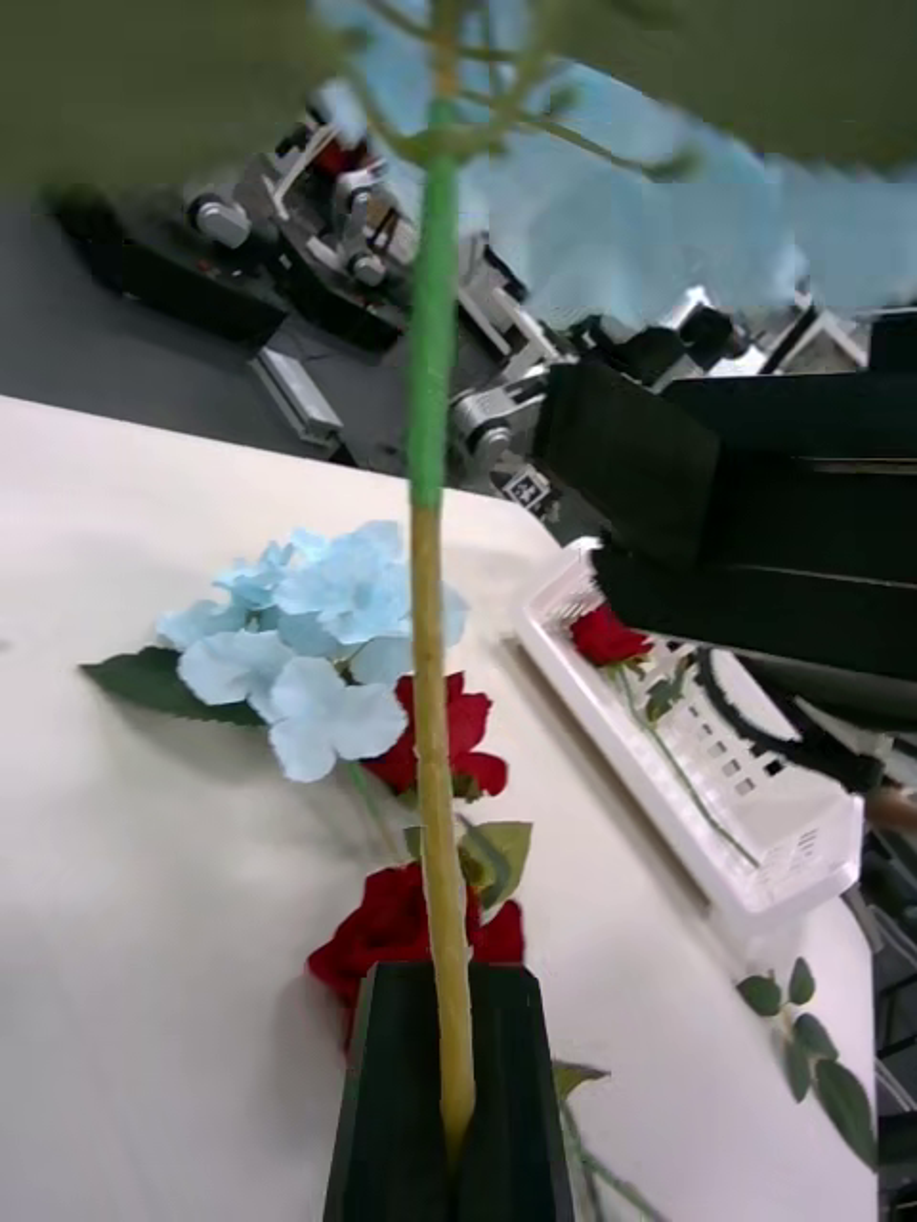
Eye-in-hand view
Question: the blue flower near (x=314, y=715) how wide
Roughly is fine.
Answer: 6 cm

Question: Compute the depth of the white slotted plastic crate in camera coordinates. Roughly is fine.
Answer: 75 cm

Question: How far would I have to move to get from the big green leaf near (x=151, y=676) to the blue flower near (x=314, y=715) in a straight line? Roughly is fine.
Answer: 10 cm

